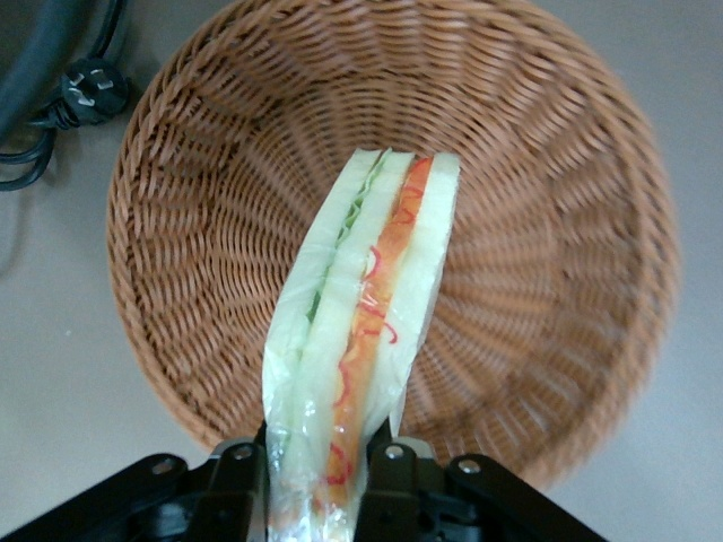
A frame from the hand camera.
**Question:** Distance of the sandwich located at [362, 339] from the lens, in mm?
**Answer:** 136 mm

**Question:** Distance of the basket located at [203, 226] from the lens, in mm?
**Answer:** 279 mm

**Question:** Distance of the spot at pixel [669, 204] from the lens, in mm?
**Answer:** 188 mm

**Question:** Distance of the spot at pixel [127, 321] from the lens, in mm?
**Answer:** 260 mm

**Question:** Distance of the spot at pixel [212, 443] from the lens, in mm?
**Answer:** 267 mm

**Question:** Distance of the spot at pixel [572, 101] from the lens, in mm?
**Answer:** 195 mm

